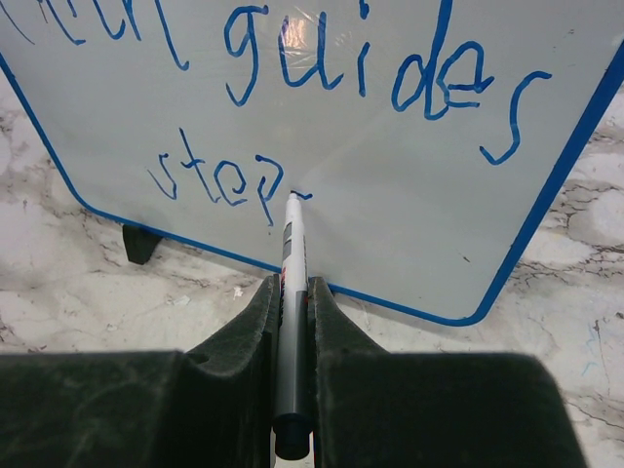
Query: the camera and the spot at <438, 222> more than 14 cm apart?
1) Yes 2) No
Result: 1)
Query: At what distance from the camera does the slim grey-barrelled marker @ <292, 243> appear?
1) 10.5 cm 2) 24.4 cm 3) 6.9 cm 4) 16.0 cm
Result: 4)
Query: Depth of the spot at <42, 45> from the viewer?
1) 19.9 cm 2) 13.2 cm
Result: 1)
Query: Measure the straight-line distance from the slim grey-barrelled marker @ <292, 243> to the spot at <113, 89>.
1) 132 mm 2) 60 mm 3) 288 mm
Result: 1)
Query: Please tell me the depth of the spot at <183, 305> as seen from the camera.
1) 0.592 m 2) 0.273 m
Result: 2)
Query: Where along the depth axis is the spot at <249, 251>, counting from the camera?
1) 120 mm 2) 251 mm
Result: 2)
